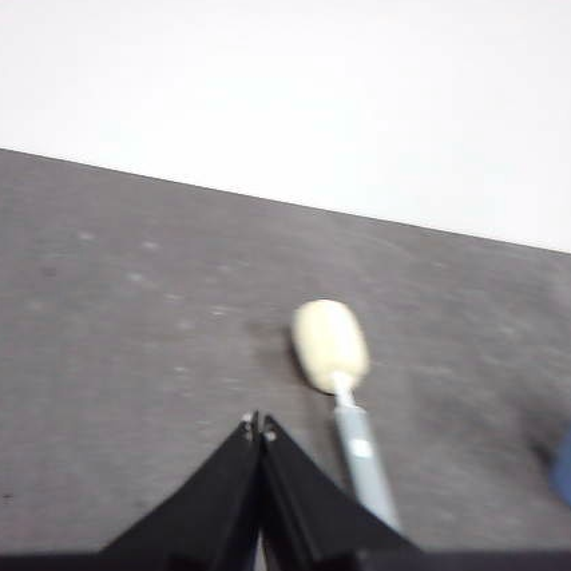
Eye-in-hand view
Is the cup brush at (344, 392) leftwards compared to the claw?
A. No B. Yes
A
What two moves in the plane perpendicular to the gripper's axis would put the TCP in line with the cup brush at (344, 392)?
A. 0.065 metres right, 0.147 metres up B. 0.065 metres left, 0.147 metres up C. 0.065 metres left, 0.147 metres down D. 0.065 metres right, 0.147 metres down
D
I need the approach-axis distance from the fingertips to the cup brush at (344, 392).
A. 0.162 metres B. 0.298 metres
B
